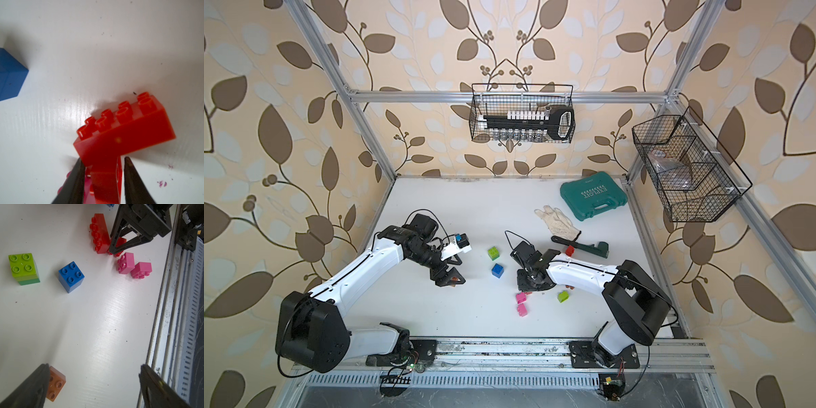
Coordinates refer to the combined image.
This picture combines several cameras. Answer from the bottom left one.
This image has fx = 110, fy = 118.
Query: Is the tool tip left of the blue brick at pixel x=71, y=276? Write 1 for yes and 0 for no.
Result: 0
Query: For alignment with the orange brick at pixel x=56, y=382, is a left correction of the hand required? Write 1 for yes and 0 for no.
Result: 1
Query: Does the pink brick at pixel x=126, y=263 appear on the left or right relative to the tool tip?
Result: right
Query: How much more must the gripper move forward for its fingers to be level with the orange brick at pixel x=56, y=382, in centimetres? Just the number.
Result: 4.0
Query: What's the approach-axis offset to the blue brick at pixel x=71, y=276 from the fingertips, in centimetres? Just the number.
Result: 12.6
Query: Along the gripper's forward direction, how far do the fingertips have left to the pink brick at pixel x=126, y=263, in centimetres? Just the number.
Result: 18.4
